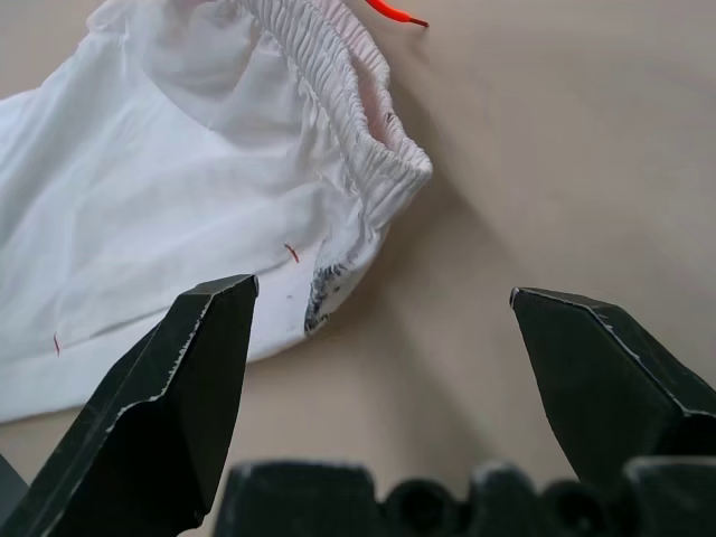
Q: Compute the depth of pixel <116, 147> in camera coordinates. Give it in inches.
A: 9.2 in
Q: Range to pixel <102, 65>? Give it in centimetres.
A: 25.1 cm
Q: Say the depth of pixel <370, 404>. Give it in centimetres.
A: 14.0 cm
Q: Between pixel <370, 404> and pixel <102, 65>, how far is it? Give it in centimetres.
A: 24.4 cm
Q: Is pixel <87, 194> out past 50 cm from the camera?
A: no
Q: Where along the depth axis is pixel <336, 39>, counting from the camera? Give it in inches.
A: 5.3 in
